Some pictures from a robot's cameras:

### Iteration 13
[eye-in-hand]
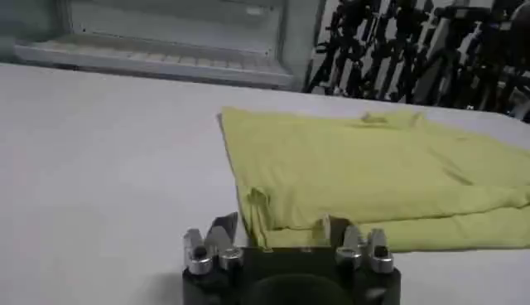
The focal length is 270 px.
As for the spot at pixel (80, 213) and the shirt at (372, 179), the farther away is the shirt at (372, 179).
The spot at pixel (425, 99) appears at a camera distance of one hundred thirty-eight centimetres.
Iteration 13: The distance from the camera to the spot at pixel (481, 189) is thirty-two centimetres.

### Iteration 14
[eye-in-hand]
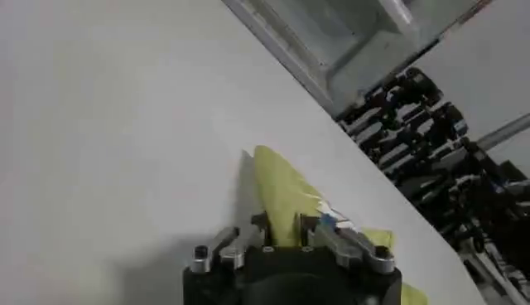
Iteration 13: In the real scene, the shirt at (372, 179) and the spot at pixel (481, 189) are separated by thirteen centimetres, point to point.

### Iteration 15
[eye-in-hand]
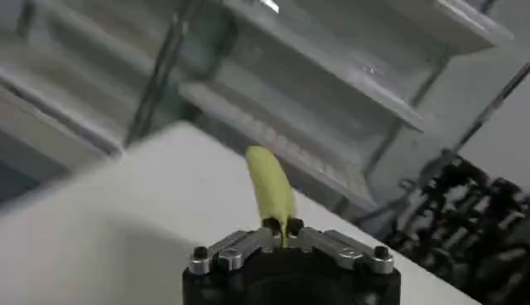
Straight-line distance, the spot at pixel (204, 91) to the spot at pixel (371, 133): eighty-four centimetres.
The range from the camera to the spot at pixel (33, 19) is one hundred thirty-eight centimetres.

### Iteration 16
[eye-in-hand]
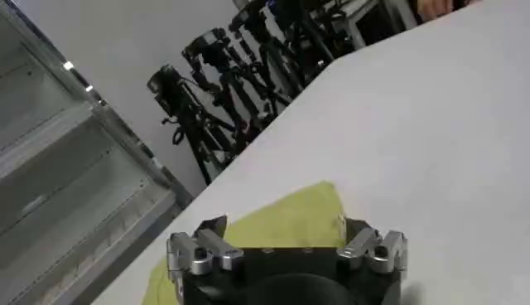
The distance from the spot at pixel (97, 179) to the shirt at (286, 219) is one hundred eight centimetres.
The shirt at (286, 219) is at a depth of twenty-nine centimetres.
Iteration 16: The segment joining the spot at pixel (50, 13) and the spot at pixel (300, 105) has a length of one hundred twenty-nine centimetres.
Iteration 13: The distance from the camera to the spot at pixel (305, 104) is fifty-five centimetres.
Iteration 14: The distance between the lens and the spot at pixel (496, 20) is one hundred thirty-seven centimetres.
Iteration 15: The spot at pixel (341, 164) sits one hundred thirty centimetres from the camera.
